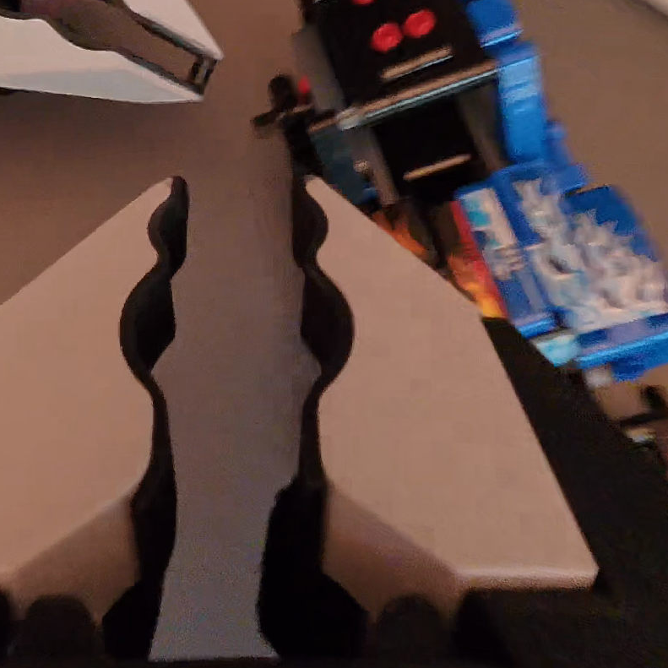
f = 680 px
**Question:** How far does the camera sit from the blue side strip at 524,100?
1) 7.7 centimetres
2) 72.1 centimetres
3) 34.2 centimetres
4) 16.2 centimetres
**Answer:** 4

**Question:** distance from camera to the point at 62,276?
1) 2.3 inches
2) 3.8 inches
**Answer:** 2

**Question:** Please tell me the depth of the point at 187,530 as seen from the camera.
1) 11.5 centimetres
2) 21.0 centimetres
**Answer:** 2

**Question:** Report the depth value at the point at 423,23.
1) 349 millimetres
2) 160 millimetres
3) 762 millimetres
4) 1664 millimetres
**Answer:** 2

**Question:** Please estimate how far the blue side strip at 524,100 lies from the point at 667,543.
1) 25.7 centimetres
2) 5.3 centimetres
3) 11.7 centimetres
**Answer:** 3

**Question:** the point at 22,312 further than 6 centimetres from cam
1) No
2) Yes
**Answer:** 2

